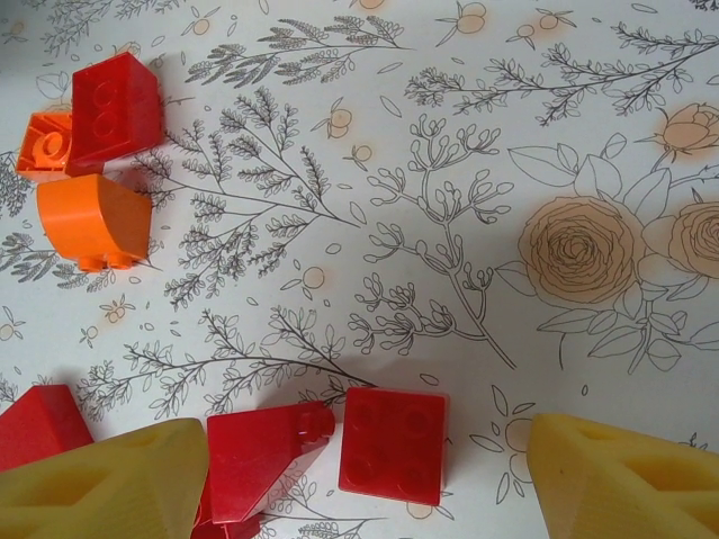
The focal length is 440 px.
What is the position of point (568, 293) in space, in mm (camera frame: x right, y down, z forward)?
(71, 8, 148)

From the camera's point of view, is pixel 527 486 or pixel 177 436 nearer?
pixel 177 436

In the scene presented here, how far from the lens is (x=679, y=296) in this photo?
139 mm

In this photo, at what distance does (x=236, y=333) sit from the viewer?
0.18 metres

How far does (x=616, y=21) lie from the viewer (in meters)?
0.16

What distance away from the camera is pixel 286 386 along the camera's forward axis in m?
0.17

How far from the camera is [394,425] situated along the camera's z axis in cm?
13.4

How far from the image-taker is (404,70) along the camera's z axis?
0.18 metres

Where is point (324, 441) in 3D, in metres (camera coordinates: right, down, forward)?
(-0.012, 0.061, 0.154)

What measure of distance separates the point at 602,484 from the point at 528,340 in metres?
0.09

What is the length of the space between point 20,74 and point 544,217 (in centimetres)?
29.3

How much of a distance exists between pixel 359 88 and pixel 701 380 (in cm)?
16.3

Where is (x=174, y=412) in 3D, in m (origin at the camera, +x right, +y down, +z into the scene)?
(-0.075, 0.058, 0.178)

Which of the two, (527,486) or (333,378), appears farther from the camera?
(333,378)

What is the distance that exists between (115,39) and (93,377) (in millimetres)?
179

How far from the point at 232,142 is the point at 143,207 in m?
0.05

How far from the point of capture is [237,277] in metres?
0.18

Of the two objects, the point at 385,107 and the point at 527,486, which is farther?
the point at 385,107

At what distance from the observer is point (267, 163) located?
0.631 ft

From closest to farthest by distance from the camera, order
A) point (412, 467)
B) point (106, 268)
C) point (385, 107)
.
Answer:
point (412, 467) < point (385, 107) < point (106, 268)

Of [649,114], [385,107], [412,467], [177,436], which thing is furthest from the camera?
[385,107]

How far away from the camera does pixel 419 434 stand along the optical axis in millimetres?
132

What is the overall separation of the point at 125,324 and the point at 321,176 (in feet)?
0.36
